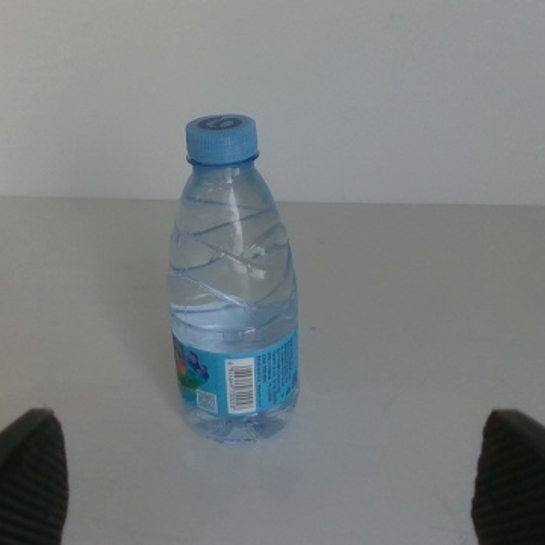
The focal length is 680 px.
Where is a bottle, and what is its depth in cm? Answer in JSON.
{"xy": [232, 289], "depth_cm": 31.7}
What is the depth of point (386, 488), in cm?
32.5
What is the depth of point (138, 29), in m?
0.58
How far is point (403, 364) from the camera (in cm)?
41.7
